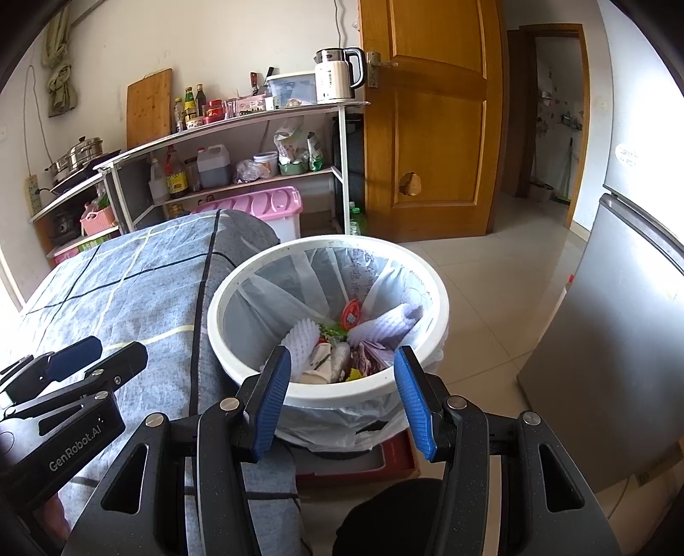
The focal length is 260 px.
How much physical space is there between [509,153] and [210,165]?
97.33 inches

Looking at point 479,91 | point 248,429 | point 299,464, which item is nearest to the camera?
point 248,429

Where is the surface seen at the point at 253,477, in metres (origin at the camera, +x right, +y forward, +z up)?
(-0.075, 0.175, -0.164)

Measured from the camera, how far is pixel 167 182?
3.437 ft

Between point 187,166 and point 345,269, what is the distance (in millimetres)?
1194

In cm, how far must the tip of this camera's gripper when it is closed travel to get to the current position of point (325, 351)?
16.9

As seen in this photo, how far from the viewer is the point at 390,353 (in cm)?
29.1

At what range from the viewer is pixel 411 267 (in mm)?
299

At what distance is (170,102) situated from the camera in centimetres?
90.2

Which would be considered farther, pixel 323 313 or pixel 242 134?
pixel 242 134

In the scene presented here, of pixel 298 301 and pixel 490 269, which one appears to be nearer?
pixel 298 301

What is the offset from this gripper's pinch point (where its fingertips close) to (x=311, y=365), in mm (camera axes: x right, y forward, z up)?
(-31, 135, -44)

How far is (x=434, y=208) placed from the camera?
1265mm

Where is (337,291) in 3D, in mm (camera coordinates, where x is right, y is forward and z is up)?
(-4, 385, -6)

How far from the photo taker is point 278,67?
3.192 feet

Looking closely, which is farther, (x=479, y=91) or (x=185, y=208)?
(x=185, y=208)

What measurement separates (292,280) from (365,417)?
0.692ft

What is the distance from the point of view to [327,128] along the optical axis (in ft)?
3.938

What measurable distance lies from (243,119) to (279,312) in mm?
830

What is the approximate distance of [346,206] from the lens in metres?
1.064

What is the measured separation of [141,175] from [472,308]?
1674mm

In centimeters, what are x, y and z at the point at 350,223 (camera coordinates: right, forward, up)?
(4.6, 116.4, 29.1)

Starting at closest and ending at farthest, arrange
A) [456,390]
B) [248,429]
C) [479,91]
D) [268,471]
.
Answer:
[248,429] < [268,471] < [456,390] < [479,91]

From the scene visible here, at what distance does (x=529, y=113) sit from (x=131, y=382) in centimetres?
309.6

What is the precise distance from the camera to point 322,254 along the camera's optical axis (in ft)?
1.172

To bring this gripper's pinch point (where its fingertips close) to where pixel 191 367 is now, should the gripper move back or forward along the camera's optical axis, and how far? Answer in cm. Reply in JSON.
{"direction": "forward", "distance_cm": 5.8}

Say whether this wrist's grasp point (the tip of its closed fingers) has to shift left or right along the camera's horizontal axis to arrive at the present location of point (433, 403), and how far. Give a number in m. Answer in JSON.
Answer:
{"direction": "right", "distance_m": 0.029}
